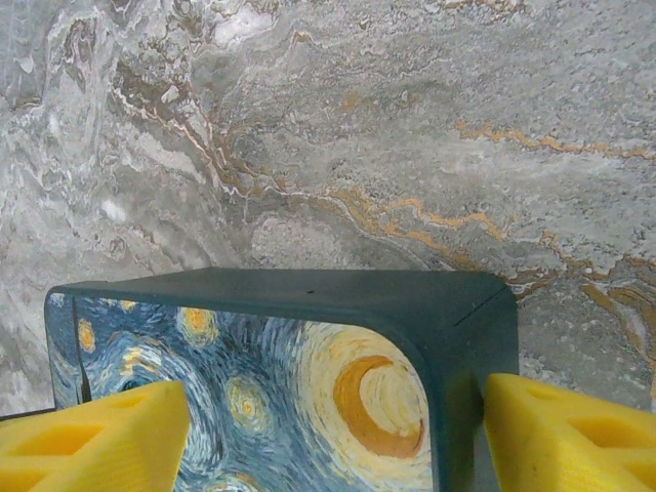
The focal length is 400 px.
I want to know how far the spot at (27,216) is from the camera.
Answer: Its depth is about 369 mm.
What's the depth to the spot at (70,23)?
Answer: I'd estimate 288 mm.
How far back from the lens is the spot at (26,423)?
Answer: Depth: 72 mm.
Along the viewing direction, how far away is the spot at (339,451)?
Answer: 90 mm from the camera.
